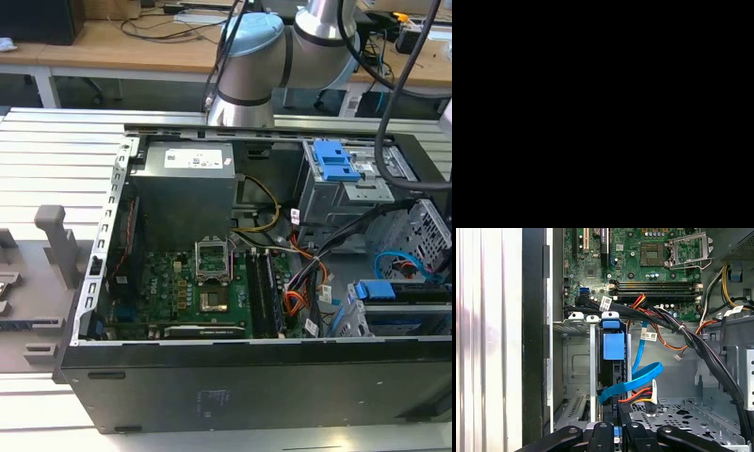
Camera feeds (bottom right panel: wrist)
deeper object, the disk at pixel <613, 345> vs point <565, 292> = point <565, 292>
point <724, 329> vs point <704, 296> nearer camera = point <724, 329>
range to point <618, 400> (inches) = 7.2
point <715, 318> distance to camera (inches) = 12.0
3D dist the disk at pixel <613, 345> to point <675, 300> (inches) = 7.6
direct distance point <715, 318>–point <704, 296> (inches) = 2.0
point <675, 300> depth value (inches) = 12.6
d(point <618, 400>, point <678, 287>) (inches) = 9.2
